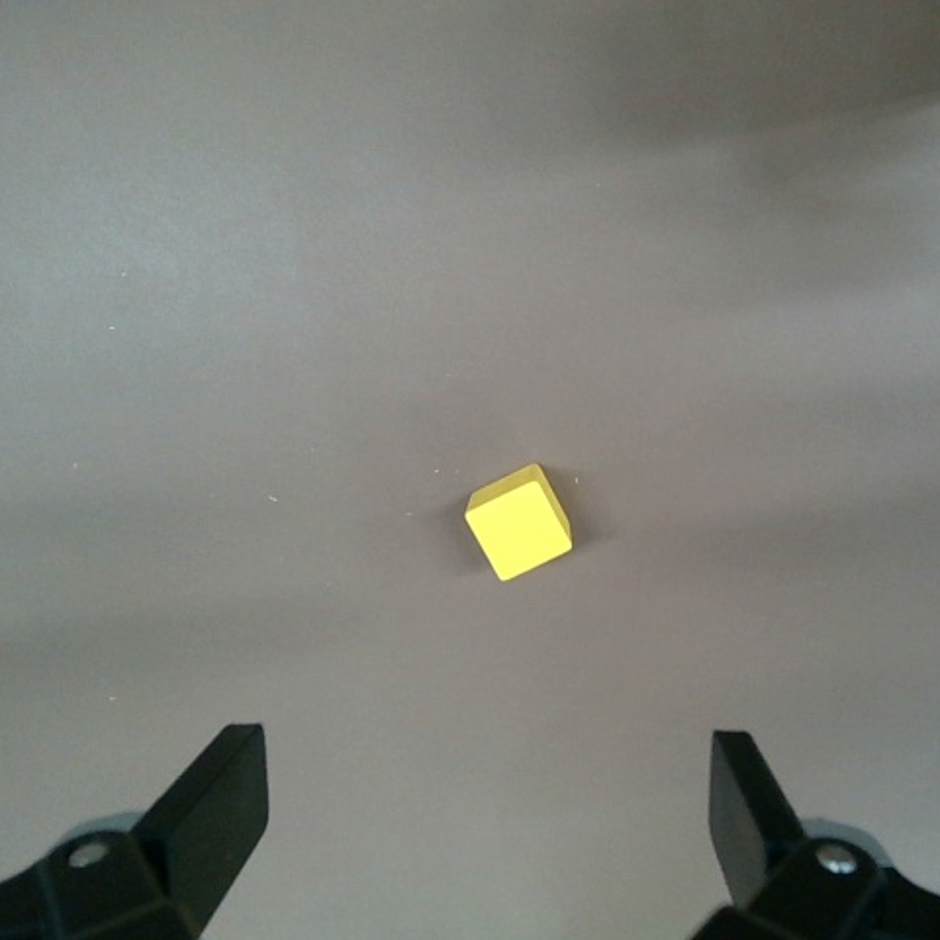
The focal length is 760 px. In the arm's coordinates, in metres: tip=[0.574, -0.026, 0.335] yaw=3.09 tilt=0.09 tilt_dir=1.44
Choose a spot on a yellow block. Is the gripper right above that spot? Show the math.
Yellow block: pixel (516, 517)
Spot straight below the gripper: (526, 460)
Gap right in the picture ~ -0.007 m
Gap up in the picture ~ -0.025 m
Picture right, in the arm's axes = (cos(yaw), sin(yaw)) = (cos(3.09), sin(3.09)) = (-0.999, 0.052)
Picture up, in the arm's axes = (-sin(yaw), cos(yaw)) = (-0.052, -0.999)
Move = gap right * picture right + gap up * picture up = -0.007 * (-0.999, 0.052) + (-0.025) * (-0.052, -0.999) = (0.008, 0.025) m
Goal = tip + move = (0.574, -0.026) + (0.008, 0.025) = (0.582, -0.001) m
Distance to move = sqrt(0.008**2 + 0.025**2) = 0.026 m
Lined up (within 0.02 m)? 0.026 >= 0.02, so no
